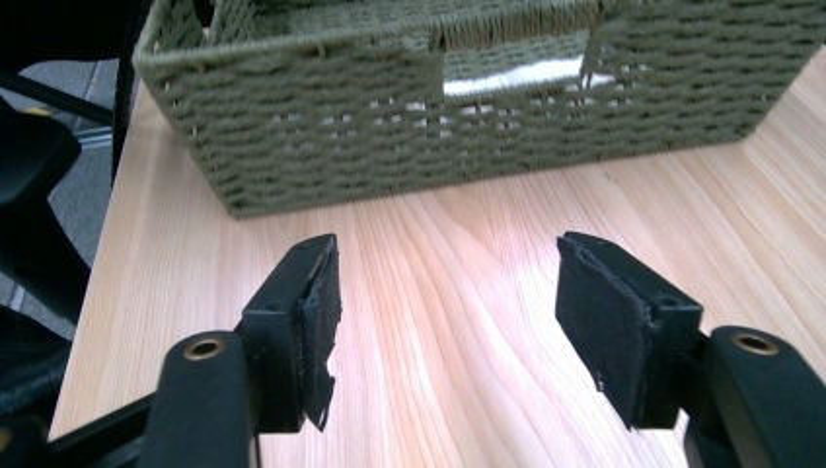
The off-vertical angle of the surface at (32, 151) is 85 degrees.
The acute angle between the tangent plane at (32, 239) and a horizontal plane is 87 degrees.
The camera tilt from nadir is 33 degrees.
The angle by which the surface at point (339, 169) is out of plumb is 7 degrees.
